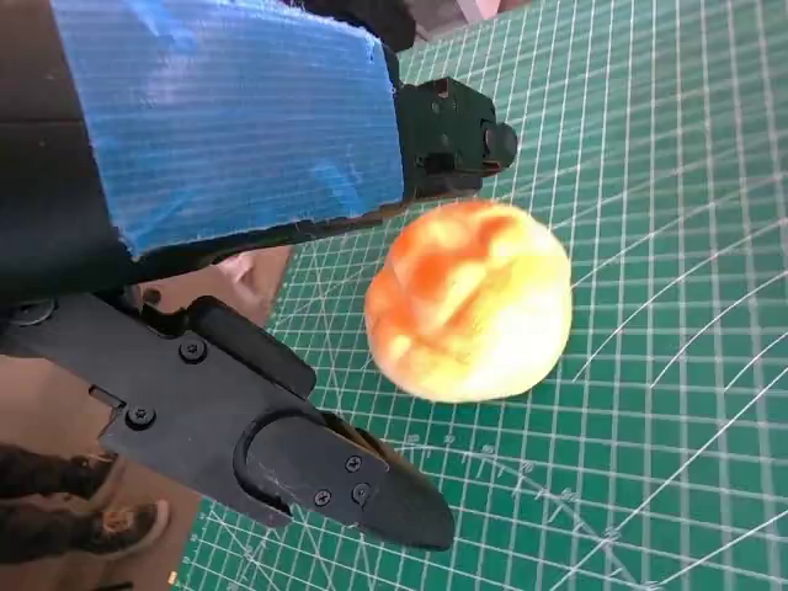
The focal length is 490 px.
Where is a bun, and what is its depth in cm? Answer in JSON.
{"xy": [469, 301], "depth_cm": 15.6}
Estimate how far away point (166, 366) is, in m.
0.079
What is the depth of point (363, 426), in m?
0.208
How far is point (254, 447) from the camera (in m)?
0.087
